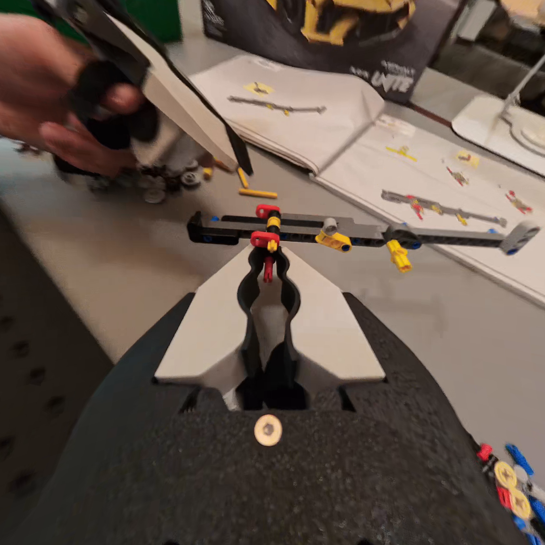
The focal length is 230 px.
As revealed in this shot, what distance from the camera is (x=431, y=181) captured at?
270 mm

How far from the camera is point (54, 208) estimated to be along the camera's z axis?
0.686 feet

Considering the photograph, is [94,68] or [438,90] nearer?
[94,68]

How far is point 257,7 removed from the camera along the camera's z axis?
0.355 meters

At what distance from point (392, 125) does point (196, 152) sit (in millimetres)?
290

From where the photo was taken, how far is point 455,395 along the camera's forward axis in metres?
0.163

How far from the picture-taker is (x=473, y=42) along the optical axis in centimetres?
252.4

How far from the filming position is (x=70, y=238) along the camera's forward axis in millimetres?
196

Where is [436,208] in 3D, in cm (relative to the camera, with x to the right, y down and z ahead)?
(18.0, -7.0, 25.0)

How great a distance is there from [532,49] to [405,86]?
357.0cm

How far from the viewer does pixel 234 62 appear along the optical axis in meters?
0.380

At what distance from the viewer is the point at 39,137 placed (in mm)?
170

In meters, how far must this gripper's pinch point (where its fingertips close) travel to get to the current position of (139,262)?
0.117

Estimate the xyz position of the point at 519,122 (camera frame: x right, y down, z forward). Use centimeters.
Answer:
(38.1, -23.1, 35.2)

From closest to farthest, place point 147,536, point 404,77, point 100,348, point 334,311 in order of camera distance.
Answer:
point 147,536 → point 334,311 → point 100,348 → point 404,77

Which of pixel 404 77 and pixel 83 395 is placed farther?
pixel 404 77

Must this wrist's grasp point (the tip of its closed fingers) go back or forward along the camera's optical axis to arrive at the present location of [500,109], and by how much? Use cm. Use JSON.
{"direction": "forward", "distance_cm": 22.2}

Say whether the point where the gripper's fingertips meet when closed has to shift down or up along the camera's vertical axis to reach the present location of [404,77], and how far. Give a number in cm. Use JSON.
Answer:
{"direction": "up", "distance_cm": 27.2}

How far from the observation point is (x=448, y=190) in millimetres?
265

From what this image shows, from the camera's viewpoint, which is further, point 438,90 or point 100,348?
point 438,90

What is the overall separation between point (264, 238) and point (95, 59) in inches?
5.74

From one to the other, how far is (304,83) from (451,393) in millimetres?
419

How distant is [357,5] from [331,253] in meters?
0.355

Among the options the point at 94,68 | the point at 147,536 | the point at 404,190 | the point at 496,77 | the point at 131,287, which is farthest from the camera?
the point at 496,77

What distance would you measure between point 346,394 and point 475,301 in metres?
0.212

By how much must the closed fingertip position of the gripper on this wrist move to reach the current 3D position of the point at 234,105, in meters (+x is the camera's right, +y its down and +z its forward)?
(-0.051, -0.215, 0.163)

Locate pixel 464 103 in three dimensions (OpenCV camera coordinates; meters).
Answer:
(0.321, -0.283, 0.383)
